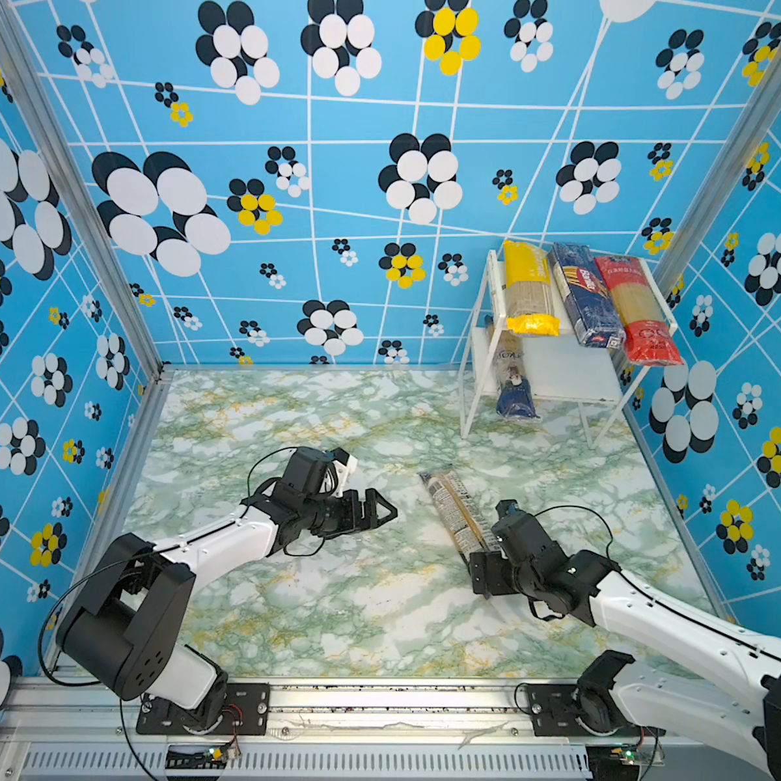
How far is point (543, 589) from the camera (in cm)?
63.1
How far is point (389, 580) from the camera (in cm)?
88.6
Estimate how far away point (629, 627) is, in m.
0.545
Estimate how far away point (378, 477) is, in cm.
102.6
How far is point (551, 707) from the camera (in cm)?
74.5
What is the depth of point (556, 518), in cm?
96.0
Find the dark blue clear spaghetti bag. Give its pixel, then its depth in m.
(516, 397), 0.900 m
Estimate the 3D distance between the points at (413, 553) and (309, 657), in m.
0.261
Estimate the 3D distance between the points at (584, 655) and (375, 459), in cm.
51.7
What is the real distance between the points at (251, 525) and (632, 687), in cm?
52.7
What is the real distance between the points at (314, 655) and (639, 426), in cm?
91.9
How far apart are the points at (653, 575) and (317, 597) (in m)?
0.622
